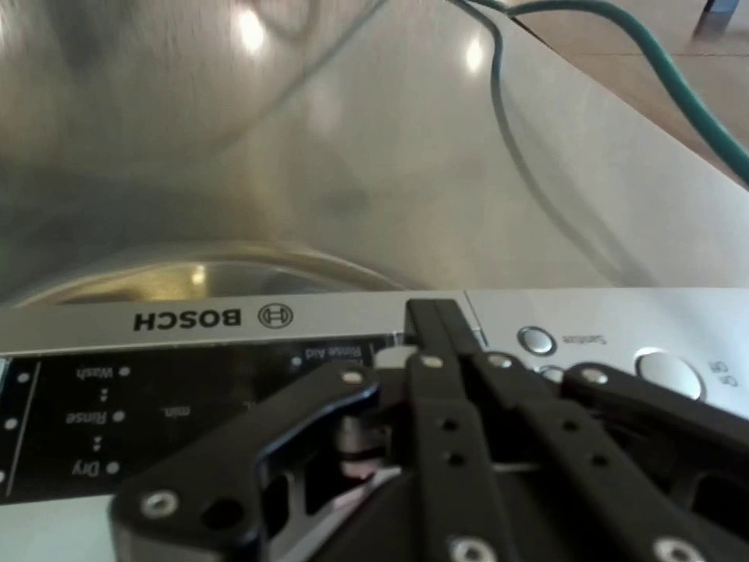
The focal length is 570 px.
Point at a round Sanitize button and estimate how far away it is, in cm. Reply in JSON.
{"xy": [536, 340], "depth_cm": 19.6}
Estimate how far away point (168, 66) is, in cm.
42.2
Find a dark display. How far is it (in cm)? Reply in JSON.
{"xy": [181, 414], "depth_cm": 16.6}
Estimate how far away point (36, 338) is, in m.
0.178
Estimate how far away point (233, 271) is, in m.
0.238
